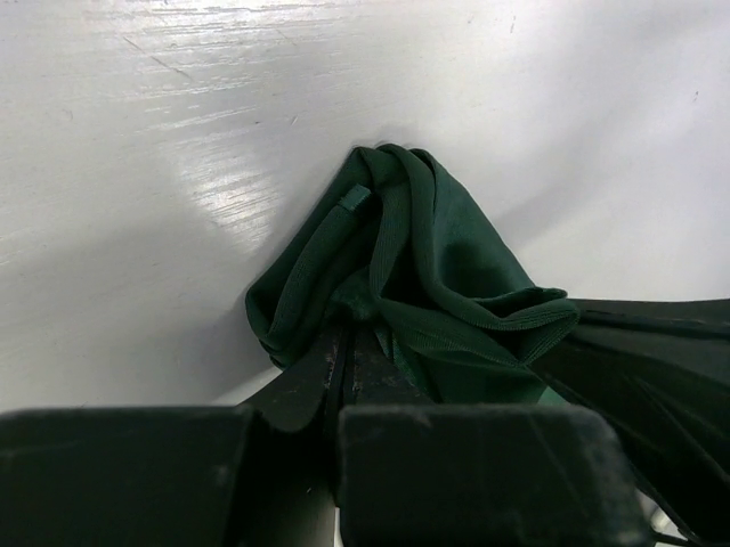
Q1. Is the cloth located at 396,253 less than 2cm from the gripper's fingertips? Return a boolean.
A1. false

